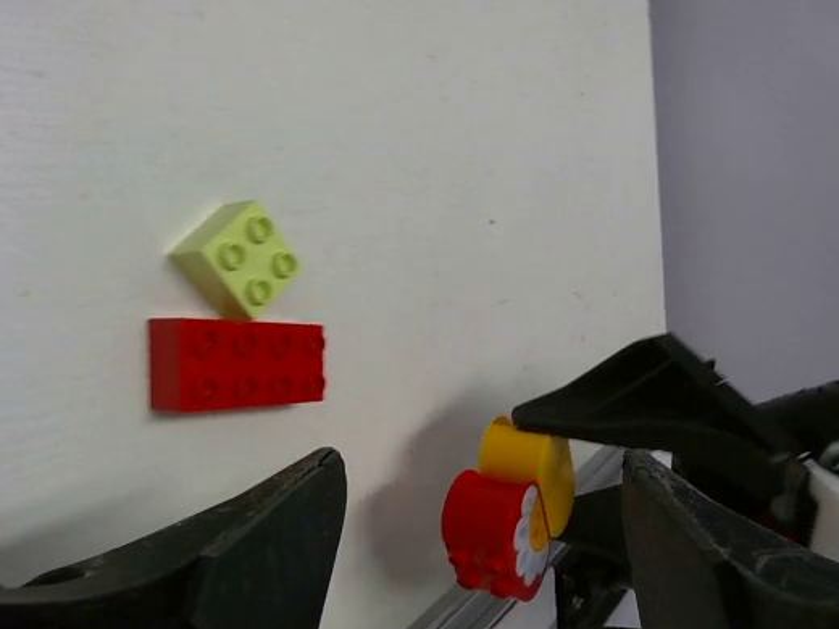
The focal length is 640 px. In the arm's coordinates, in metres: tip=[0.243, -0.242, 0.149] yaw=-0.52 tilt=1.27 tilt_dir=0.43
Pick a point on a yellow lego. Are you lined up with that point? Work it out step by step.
Yellow lego: pixel (234, 257)
Going straight down, the gripper lands at: (141, 441)
Gap right in the image ≈ 0.021 m
Gap up in the image ≈ 0.065 m
Image right, in the arm's axes = (cos(yaw), sin(yaw)) = (cos(-0.52), sin(-0.52)) = (0.868, -0.497)
Image up, in the arm's axes = (-sin(yaw), cos(yaw)) = (0.497, 0.868)
Move = gap right × image right + gap up × image up = 0.021 × (0.868, -0.497) + 0.065 × (0.497, 0.868) = (0.051, 0.046) m
Goal = tip + move = (0.243, -0.242) + (0.051, 0.046) = (0.294, -0.196) m
Length of the move = √(0.051² + 0.046²) = 0.069 m
Lined up (within 0.02 m)? 0.069 ≥ 0.02, so no
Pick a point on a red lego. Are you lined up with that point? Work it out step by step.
Red lego: pixel (210, 363)
Going straight down, the gripper lands at: (141, 441)
Gap right in the image ≈ 0.012 m
Gap up in the image ≈ 0.027 m
Image right, in the arm's axes = (cos(yaw), sin(yaw)) = (cos(-0.52), sin(-0.52)) = (0.868, -0.497)
Image up, in the arm's axes = (-sin(yaw), cos(yaw)) = (0.497, 0.868)
Move = gap right × image right + gap up × image up = 0.012 × (0.868, -0.497) + 0.027 × (0.497, 0.868) = (0.024, 0.017) m
Goal = tip + move = (0.243, -0.242) + (0.024, 0.017) = (0.267, -0.225) m
Length of the move = √(0.024² + 0.017²) = 0.029 m
Lined up (within 0.02 m)? 0.029 ≥ 0.02, so no
